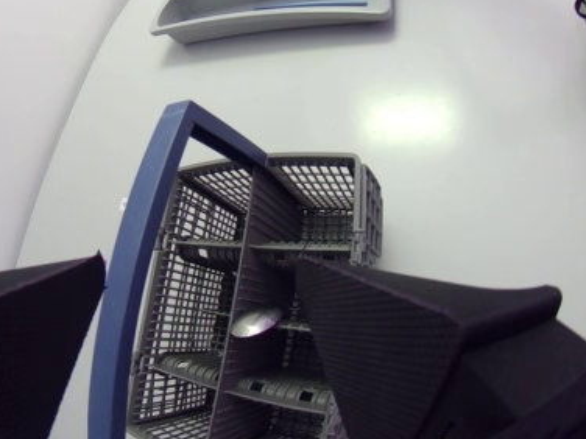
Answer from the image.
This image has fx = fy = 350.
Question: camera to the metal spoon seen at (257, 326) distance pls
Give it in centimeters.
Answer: Maybe 20.5 centimeters.

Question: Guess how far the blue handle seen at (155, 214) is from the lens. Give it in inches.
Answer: About 5.5 inches.

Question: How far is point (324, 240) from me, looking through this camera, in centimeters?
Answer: Looks like 32.2 centimeters.

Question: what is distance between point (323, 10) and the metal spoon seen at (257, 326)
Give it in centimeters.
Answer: Around 34.6 centimeters, point to point.

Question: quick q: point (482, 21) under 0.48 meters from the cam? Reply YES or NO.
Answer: YES

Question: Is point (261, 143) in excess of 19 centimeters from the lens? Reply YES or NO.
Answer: YES

